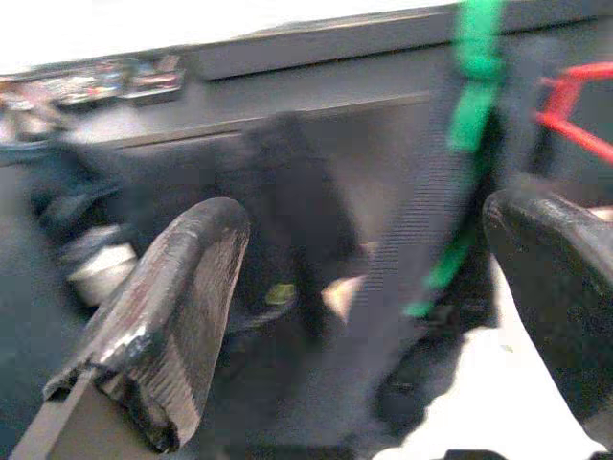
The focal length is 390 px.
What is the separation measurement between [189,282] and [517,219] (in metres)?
0.07

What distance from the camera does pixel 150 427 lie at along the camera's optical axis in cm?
6.1

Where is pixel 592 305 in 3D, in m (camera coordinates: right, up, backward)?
(0.048, -0.013, -0.064)

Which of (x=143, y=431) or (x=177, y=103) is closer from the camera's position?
(x=143, y=431)

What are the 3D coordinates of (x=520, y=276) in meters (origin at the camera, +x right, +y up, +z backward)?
(0.048, -0.011, -0.086)

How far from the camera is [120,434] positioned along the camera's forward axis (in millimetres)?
56

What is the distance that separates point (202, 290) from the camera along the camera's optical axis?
6.9 centimetres

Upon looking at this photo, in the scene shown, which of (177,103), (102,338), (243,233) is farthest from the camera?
(177,103)

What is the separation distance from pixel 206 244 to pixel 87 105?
0.67 metres

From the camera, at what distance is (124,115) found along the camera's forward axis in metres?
0.59

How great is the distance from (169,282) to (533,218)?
71 mm

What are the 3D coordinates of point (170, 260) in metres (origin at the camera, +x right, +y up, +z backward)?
(-0.023, -0.006, -0.065)

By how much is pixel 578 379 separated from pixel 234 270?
7.0cm

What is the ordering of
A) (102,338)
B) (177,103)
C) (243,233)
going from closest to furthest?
1. (102,338)
2. (243,233)
3. (177,103)

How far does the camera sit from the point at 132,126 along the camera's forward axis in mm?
570

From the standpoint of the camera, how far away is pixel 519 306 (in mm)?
88

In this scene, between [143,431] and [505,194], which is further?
[505,194]

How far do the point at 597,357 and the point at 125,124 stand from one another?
63.3 cm

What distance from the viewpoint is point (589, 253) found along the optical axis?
0.06 metres

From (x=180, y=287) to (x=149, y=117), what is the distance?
597 millimetres

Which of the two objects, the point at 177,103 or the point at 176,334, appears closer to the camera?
the point at 176,334

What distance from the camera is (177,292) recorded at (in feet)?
0.20

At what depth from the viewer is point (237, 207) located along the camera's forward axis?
0.08 m
